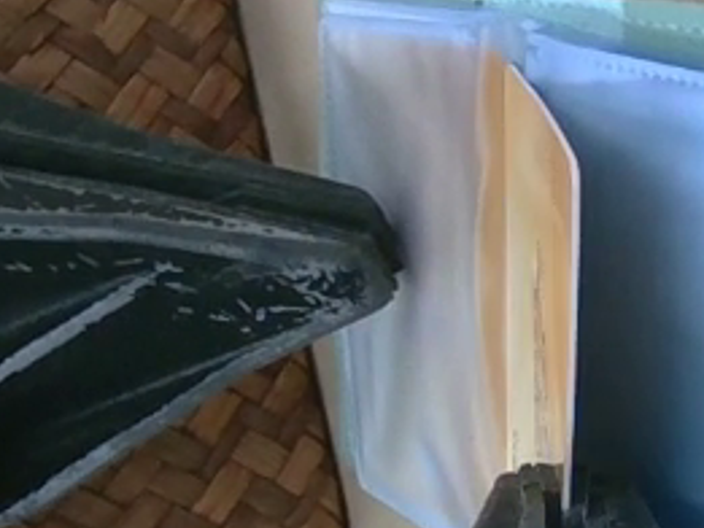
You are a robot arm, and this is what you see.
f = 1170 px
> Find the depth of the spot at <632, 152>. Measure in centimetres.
14.0
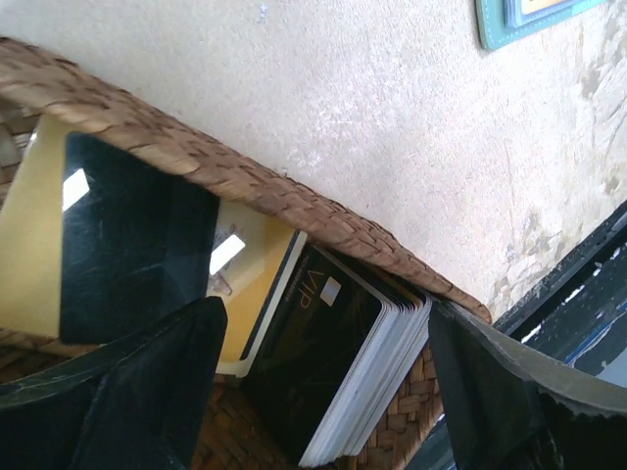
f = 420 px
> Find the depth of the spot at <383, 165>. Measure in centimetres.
20.4
